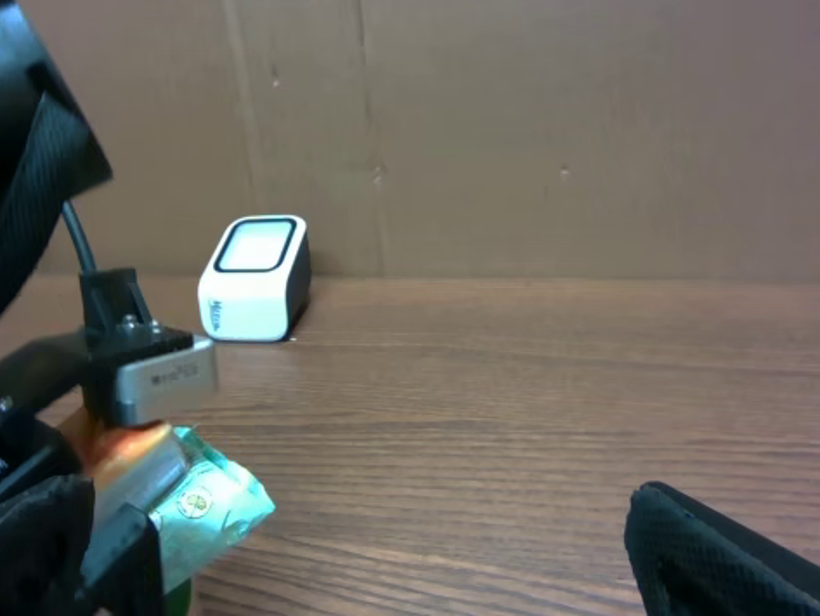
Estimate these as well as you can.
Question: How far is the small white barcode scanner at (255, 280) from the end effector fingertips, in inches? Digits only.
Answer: 17.4

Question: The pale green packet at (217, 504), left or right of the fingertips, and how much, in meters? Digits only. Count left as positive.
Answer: +0.055

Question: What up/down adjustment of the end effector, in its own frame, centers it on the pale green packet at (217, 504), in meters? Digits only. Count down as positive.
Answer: +0.087

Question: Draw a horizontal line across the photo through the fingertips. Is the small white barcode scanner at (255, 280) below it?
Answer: no

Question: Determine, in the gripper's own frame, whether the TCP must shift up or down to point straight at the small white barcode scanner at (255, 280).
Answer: down

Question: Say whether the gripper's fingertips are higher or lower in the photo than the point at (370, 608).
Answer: higher

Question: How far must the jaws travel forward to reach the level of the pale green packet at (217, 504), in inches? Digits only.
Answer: 3.5

